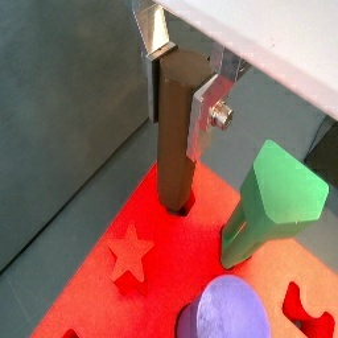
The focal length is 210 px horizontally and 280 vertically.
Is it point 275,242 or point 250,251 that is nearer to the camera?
point 250,251

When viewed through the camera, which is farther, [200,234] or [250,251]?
[200,234]

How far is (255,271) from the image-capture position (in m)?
0.196

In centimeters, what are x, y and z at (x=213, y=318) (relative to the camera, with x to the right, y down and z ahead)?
(2.1, 4.9, 9.0)

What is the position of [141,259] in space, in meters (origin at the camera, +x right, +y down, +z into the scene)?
(-0.017, 0.048, 0.149)

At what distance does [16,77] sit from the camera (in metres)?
0.223

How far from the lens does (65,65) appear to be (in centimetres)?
25.0

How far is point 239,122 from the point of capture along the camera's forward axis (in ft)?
1.100

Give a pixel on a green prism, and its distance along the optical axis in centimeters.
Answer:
[273,202], 11.3 centimeters

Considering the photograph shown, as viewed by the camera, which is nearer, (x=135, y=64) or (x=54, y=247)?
(x=54, y=247)

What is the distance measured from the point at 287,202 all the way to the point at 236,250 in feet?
0.198

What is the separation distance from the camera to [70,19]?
0.249 metres

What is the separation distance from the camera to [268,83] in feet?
1.227

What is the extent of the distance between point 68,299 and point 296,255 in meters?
0.218

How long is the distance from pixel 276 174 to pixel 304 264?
0.412ft

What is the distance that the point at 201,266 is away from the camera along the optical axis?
7.74 inches

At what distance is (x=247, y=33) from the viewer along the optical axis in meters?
0.073

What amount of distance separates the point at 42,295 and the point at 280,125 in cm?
37.7
